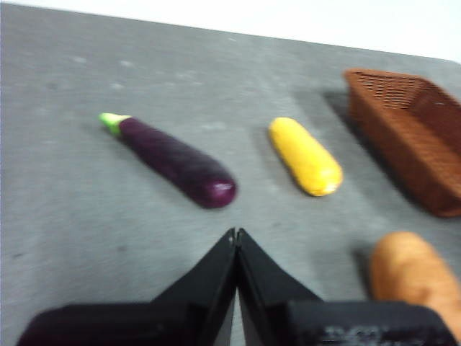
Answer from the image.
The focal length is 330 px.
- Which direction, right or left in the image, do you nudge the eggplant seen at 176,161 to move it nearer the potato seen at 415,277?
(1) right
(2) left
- (1) right
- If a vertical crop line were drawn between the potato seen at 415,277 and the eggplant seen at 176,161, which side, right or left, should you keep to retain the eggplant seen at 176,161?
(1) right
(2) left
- (2) left
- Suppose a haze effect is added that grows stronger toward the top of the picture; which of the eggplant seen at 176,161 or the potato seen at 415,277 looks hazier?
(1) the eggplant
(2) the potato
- (1) the eggplant
